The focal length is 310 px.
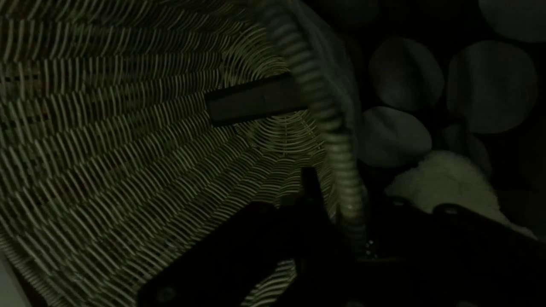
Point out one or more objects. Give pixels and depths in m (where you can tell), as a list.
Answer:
- flat dark bar (260, 100)
- basket (128, 140): 0.321 m

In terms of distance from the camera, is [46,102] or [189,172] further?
[189,172]

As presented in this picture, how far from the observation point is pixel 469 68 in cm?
27.9

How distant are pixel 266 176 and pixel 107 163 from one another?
0.178 meters

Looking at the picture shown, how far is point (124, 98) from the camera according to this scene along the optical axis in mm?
312

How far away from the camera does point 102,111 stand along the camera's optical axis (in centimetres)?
29.6

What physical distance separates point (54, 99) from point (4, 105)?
0.035 meters

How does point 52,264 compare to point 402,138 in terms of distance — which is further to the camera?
point 402,138

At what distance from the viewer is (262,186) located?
0.382 m

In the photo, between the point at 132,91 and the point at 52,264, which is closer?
the point at 52,264

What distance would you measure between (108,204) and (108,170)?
0.033 m

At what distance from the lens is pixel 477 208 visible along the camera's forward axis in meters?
0.281

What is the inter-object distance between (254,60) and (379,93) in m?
0.158

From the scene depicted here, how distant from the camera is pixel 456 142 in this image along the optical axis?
0.308 metres

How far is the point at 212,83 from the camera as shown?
15.70 inches

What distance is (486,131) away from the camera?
292mm

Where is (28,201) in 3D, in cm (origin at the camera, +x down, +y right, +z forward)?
(3.6, -19.1, 24.3)

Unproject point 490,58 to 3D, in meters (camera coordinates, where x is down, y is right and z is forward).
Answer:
(-0.083, 0.186, 0.270)
